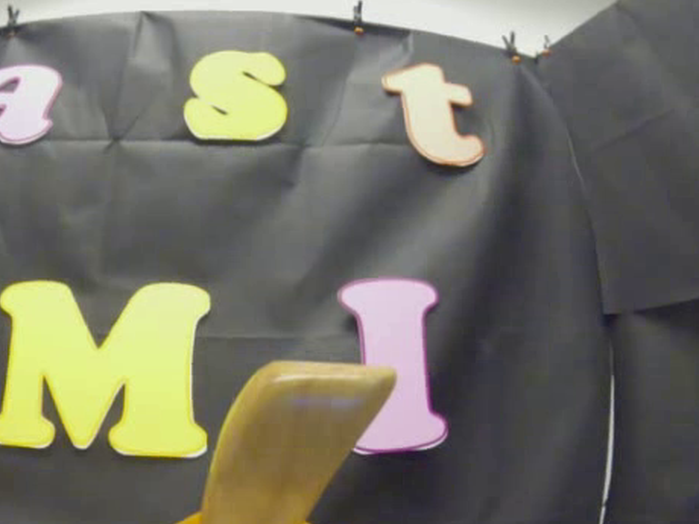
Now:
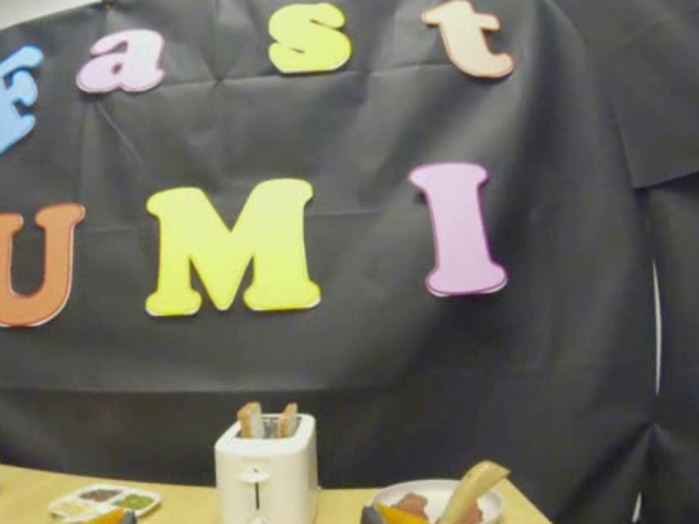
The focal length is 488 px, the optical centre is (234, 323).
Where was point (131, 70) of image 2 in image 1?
[13, 116]
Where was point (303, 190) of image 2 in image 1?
[198, 301]
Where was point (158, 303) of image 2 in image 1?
[2, 428]
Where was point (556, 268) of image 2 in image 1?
[505, 413]
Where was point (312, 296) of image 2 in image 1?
[195, 445]
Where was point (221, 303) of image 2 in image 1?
[79, 439]
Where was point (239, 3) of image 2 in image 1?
[162, 44]
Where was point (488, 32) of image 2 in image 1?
[458, 108]
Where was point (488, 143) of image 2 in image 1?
[442, 253]
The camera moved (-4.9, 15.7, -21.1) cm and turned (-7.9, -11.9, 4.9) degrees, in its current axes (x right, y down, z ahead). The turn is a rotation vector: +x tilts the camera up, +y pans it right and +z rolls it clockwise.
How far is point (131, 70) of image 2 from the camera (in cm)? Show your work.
Same point in image 1: (13, 116)
Lens distortion: too large to triangulate
Estimated depth ≈ 104.4 cm
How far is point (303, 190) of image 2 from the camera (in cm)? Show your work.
Same point in image 1: (198, 301)
Lens distortion: too large to triangulate
Estimated depth ≈ 97.1 cm
